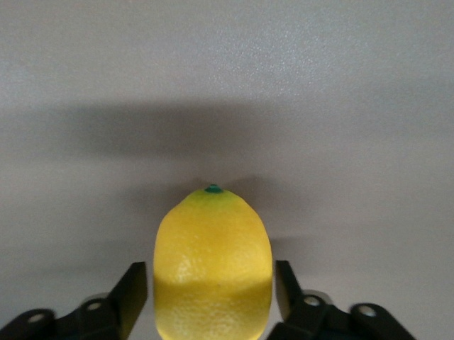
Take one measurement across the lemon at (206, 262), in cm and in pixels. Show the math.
Physical size ≈ 5.4 cm
Edges: (154, 262), (272, 262)
Apparent size = 272 - 154 = 118 px
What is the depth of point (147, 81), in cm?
14.4
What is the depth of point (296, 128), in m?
0.152
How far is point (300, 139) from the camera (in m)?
0.154
